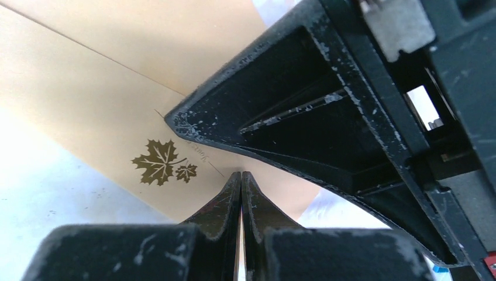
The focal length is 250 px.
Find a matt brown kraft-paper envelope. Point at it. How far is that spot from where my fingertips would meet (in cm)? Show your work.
Where the fingertips would meet: pixel (241, 177), depth ≈ 14.9 cm
Matt brown kraft-paper envelope: pixel (88, 102), depth ≈ 10.3 cm
Forward = object depth - fingertip depth = 10.3 - 14.9 = -4.6 cm
Right of the fingertips ≈ -6.2 cm
Down from the fingertips ≈ -3.7 cm
Straight-line distance = √(forward² + right² + down²) = √((-4.6)² + (-6.2)² + (-3.7)²) = 8.6 cm
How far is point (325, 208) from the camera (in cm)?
21.8
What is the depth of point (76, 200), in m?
0.110
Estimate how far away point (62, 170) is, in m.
0.105
